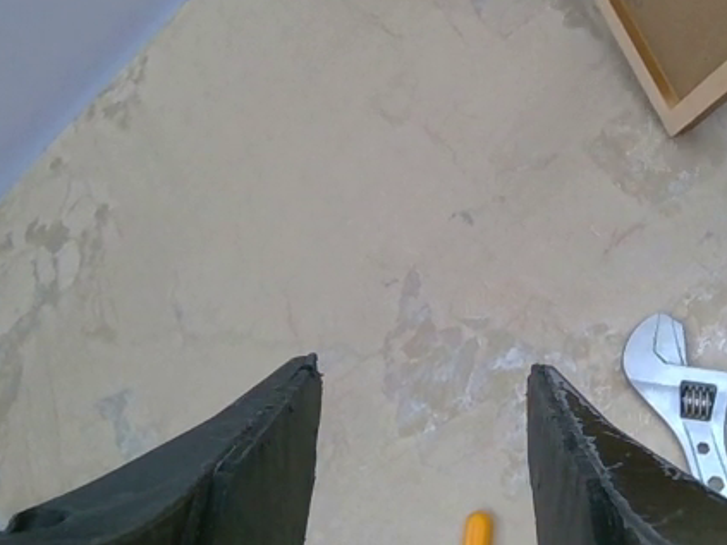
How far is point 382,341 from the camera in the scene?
519mm

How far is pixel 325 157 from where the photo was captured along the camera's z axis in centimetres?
58.7

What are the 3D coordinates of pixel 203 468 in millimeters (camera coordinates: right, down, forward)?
(-19, 24, 93)

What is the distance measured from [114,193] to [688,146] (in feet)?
1.528

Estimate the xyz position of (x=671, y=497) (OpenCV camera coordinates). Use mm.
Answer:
(34, 25, 79)

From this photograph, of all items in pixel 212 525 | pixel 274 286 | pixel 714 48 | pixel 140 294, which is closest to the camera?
pixel 212 525

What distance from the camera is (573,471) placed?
0.088 metres

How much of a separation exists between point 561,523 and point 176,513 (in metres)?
0.050

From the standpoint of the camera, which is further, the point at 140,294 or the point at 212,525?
the point at 140,294

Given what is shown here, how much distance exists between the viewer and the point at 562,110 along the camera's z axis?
52.2 centimetres

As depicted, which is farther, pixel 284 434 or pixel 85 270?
pixel 85 270

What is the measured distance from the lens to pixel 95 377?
1.968 ft

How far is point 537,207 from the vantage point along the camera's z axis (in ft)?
1.662

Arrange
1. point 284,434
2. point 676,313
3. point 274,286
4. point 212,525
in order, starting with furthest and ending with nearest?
point 274,286 > point 676,313 > point 284,434 > point 212,525

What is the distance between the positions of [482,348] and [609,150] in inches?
6.49

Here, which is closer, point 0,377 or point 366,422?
point 366,422

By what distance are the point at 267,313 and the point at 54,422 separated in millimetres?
189

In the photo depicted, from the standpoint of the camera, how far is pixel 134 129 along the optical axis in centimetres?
67.3

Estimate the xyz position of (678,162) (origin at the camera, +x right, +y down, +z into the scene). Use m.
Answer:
(0.214, -0.075, 0.478)

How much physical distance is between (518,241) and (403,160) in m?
0.114

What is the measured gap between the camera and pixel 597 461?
0.295 feet

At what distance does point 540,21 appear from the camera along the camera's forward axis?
0.553m

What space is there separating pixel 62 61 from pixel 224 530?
68.1cm
